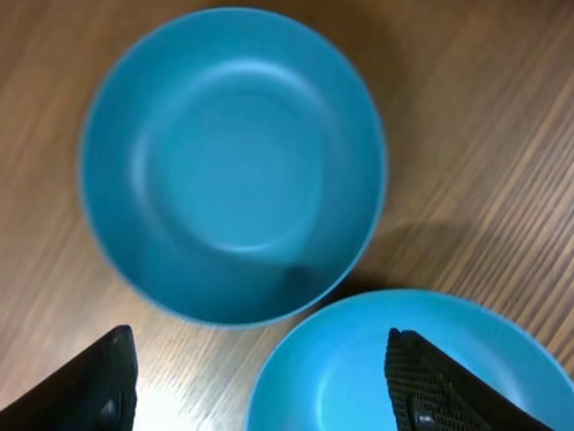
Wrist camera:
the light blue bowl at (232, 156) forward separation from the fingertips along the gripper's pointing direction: 0.226 m
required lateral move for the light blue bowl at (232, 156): left
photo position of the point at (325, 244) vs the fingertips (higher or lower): higher
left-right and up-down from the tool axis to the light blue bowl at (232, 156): left by 0.030 m, then down by 0.040 m
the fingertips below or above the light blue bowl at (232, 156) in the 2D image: below
